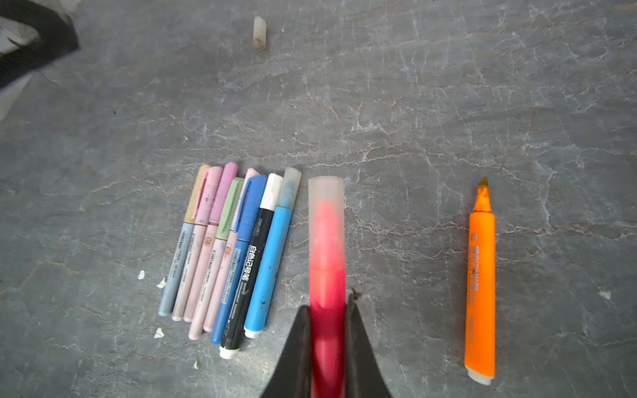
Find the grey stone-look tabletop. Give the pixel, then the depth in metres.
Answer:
[395, 102], 0.214 metres

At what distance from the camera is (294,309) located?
0.18m

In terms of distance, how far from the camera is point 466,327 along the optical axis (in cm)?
14.4

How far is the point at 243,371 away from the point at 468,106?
0.920ft

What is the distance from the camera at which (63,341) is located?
23.4 centimetres

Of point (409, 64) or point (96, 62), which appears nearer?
point (409, 64)

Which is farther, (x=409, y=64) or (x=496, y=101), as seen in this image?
(x=409, y=64)

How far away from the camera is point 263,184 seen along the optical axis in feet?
0.69

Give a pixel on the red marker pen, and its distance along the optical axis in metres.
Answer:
[326,275], 0.085 metres

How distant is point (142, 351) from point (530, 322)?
315mm

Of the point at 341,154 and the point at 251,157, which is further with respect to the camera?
the point at 251,157

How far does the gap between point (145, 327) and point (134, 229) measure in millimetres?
99

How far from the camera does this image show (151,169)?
0.27 meters

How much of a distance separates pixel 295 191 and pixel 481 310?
0.522 feet

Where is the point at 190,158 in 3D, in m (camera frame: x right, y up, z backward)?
(-0.155, 0.038, -0.261)

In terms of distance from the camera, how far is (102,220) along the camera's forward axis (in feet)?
0.88

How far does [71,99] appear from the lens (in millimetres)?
363

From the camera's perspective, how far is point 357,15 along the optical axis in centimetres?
25.9

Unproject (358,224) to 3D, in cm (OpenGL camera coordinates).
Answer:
(3.0, -2.4, -19.1)
